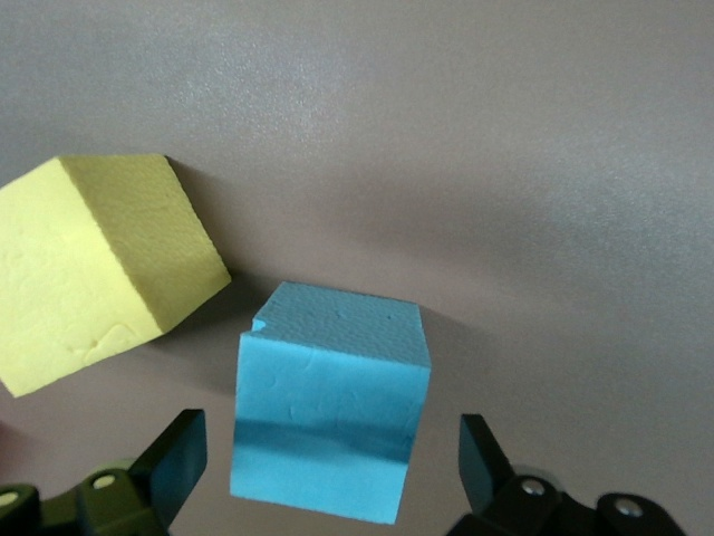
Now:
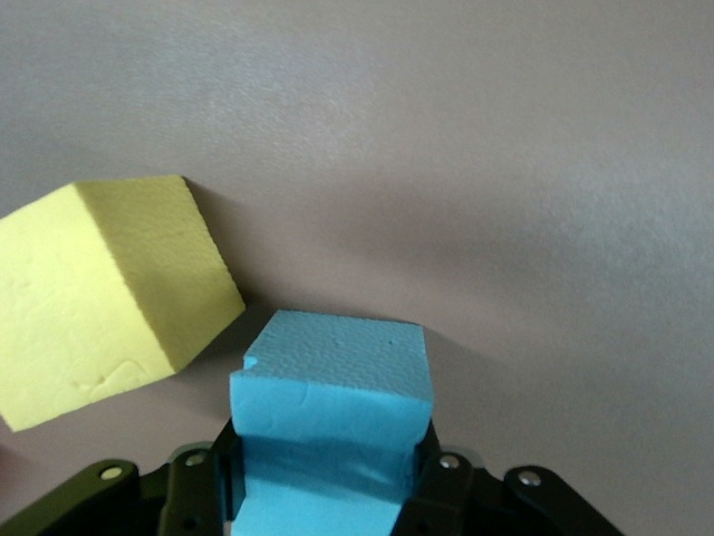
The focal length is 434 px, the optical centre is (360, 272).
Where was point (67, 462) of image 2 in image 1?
[69, 438]
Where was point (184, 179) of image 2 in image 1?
[166, 157]
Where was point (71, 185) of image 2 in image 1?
[56, 159]
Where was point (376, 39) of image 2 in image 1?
[343, 15]
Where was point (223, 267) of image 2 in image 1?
[208, 241]
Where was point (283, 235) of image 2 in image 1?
[264, 208]
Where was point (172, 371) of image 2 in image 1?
[160, 332]
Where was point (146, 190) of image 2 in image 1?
[129, 166]
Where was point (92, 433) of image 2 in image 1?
[91, 409]
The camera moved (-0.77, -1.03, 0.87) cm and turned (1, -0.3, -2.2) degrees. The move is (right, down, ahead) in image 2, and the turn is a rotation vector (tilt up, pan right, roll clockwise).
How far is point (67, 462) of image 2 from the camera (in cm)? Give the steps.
In image 1: (69, 438)
Lens distortion: small
With the camera's turn undone = (69, 438) rotated by (-1, 0.3, 2.2) degrees = (64, 435)
Parallax in y = 435 - 462 = -27 px
Pixels from centre = 435 - 272 = 163 px
Depth = (focal length * move down - pixels from centre * move ahead) / parallax = (434 * (-1.03) - 163 * 0.87) / (-27) = (-447.02 - 141.81) / (-27) = -588.83 / (-27) = 21.8 cm
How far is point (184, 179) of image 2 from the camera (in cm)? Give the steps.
In image 1: (166, 157)
Lens distortion: small
With the camera's turn undone = (166, 157) rotated by (-1, 0.3, 2.2) degrees = (174, 158)
Parallax in y = 158 - 179 = -21 px
Pixels from centre = 158 - 272 = -114 px
Depth = (focal length * move down - pixels from centre * move ahead) / parallax = (434 * (-1.03) - (-114) * 0.87) / (-21) = (-447.02 - (-99.18)) / (-21) = -347.84 / (-21) = 16.6 cm
